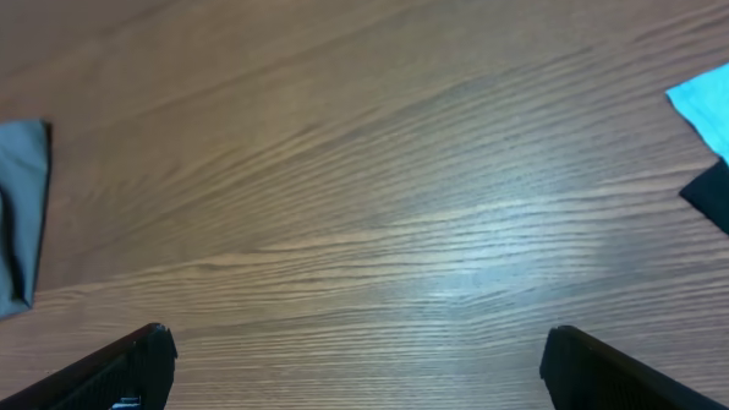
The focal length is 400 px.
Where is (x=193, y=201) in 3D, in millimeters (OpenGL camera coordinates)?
(-197, 4, -454)

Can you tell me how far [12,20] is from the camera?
54.2 centimetres

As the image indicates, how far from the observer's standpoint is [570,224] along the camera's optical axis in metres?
0.317

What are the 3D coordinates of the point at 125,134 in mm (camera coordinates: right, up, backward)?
(-319, 95, -520)

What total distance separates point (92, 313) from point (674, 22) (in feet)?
2.173

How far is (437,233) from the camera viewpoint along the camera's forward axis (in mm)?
351

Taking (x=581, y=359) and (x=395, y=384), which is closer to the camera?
(x=581, y=359)

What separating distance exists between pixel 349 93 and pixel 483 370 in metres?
0.288

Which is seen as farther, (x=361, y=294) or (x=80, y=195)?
(x=80, y=195)

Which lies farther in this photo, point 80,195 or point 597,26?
point 80,195

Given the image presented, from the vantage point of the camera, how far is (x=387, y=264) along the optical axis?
0.361 meters

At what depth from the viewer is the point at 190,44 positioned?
1.687 ft

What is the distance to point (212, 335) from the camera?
40.8 cm

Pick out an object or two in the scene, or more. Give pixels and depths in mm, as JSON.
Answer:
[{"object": "black-trimmed blue shirt", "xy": [723, 104], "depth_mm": 296}, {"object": "grey garment", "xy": [7, 214], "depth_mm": 524}]

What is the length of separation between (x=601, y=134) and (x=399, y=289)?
0.211 metres

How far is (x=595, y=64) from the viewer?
33.5 centimetres

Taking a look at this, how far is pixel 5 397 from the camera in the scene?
1.613ft

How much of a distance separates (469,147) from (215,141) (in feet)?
0.949
